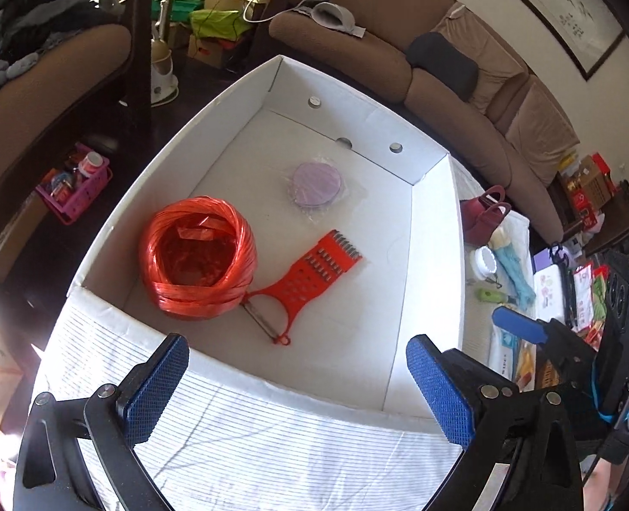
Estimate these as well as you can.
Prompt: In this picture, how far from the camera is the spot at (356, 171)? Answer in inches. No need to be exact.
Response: roughly 16 inches

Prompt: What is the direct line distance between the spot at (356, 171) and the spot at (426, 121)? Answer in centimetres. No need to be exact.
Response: roughly 76 centimetres

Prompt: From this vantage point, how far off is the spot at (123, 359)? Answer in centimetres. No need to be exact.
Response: roughly 19 centimetres

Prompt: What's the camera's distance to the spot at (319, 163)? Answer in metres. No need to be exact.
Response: roughly 0.37 metres

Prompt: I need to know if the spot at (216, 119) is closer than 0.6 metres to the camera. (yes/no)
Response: yes

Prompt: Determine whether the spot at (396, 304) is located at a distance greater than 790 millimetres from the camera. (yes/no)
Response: no

